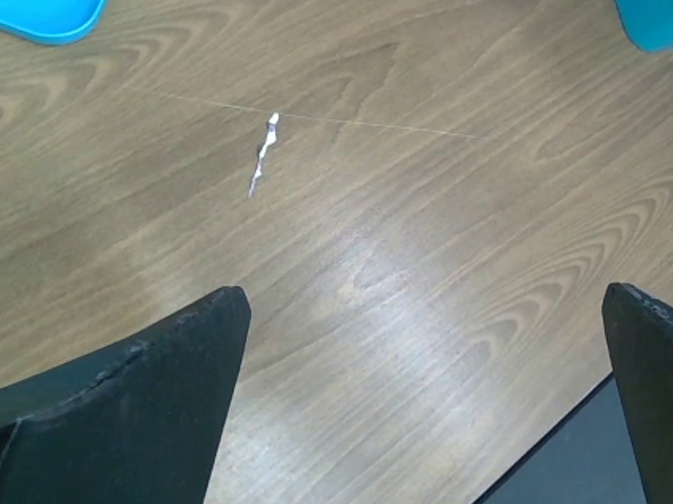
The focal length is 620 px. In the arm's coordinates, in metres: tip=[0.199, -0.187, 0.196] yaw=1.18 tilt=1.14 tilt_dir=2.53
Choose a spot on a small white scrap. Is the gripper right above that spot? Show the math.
Small white scrap: pixel (261, 155)
Where the gripper would land: (271, 330)
Gap right in the picture ≈ -0.009 m
Gap up in the picture ≈ 0.093 m
Picture right, in the arm's axes = (cos(yaw), sin(yaw)) = (cos(1.18), sin(1.18)) = (0.381, 0.925)
Picture up, in the arm's axes = (-sin(yaw), cos(yaw)) = (-0.925, 0.381)
Move = gap right × picture right + gap up × picture up = -0.009 × (0.381, 0.925) + 0.093 × (-0.925, 0.381) = (-0.089, 0.027) m
New position = tip + move = (0.199, -0.187) + (-0.089, 0.027) = (0.110, -0.160) m
Length of the move = √((-0.089)² + 0.027²) = 0.093 m
Lined up (within 0.02 m)? 0.093 ≥ 0.02, so no
